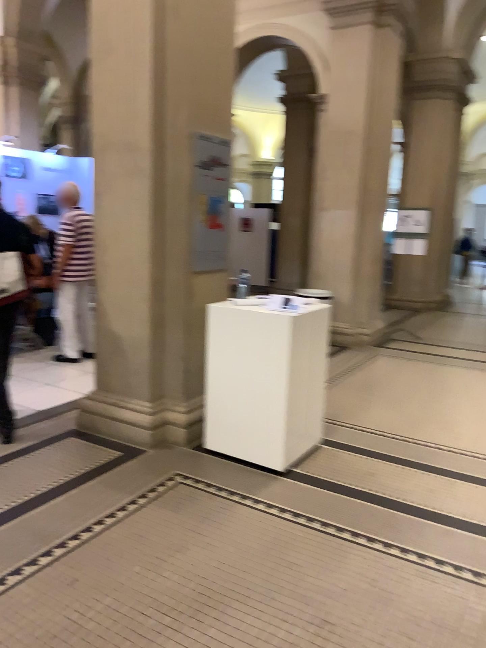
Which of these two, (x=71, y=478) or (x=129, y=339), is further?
(x=129, y=339)

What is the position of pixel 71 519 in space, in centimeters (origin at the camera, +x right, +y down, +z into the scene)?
(-88, 100, 273)

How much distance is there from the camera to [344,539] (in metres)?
2.64

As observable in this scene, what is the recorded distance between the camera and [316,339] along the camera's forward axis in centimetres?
339

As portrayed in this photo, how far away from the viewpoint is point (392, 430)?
13.4 feet

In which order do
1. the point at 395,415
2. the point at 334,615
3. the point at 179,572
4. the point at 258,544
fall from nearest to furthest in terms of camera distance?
the point at 334,615 → the point at 179,572 → the point at 258,544 → the point at 395,415

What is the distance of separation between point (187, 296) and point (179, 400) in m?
0.72

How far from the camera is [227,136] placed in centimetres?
375

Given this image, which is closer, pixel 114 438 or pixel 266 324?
pixel 266 324

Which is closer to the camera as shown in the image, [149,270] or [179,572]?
[179,572]

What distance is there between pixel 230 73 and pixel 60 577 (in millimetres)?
3242

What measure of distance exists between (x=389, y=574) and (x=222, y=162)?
272 cm

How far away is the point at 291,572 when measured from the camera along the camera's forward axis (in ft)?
7.76

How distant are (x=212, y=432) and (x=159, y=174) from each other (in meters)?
1.72

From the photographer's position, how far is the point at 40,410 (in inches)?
159

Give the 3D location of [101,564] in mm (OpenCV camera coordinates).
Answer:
(-629, 1067, 2375)

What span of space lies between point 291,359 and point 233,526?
39.1 inches

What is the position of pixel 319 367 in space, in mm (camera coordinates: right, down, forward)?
(485, 291, 3490)

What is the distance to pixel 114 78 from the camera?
348 centimetres

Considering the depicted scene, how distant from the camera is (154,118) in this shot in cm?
342

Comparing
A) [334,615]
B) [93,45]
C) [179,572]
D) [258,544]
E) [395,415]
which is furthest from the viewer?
[395,415]

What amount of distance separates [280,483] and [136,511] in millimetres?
867

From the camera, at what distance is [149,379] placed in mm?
3674
